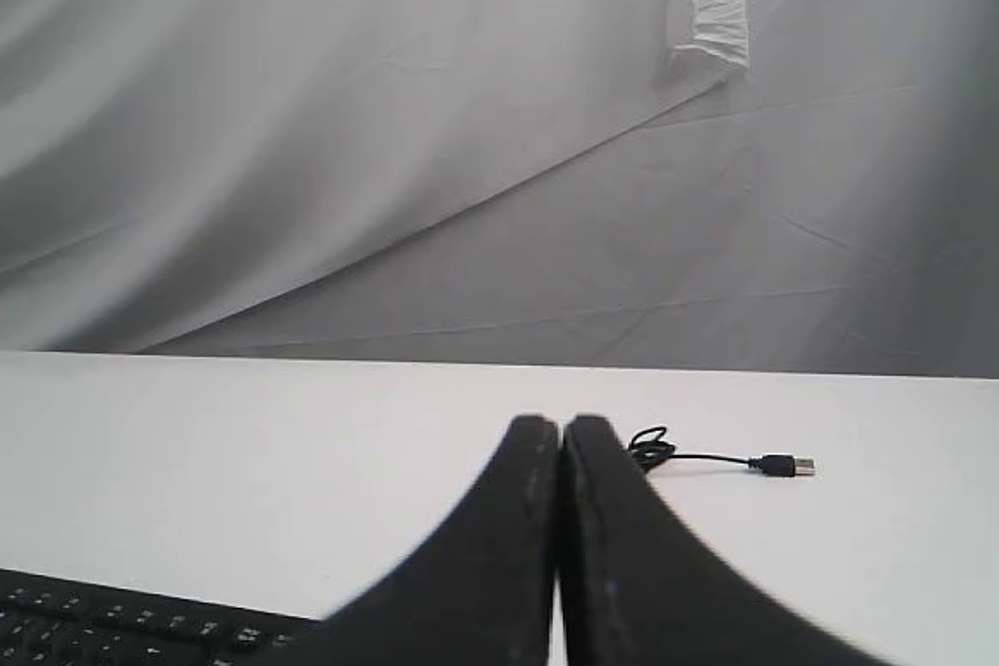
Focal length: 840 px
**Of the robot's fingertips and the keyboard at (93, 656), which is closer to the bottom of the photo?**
the keyboard at (93, 656)

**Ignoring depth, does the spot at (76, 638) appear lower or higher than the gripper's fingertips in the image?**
lower

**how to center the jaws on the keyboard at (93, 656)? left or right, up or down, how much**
21.2 centimetres to the left and 23.0 centimetres down

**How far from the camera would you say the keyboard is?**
around 40.0 centimetres

